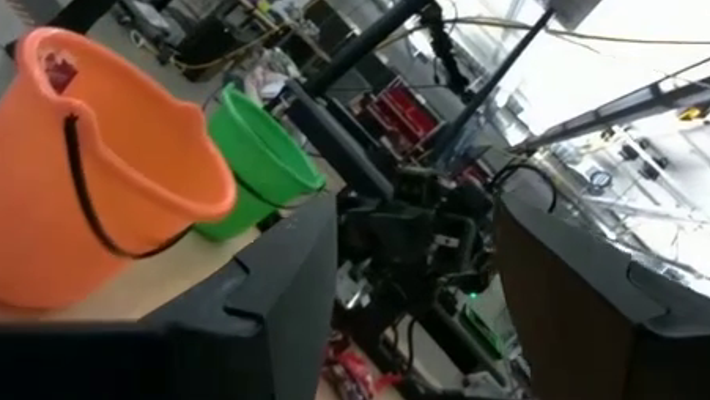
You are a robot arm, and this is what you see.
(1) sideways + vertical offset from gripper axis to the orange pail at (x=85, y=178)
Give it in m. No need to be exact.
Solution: 0.16 m left, then 0.06 m down
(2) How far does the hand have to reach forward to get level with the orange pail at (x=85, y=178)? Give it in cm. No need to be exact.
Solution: 14 cm
